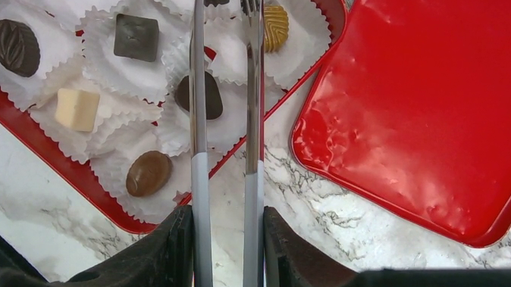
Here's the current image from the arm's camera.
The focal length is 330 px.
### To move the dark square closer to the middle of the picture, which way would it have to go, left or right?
Right.

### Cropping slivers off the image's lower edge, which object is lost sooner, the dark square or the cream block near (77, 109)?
The cream block.

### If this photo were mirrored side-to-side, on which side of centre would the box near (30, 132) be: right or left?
Right.

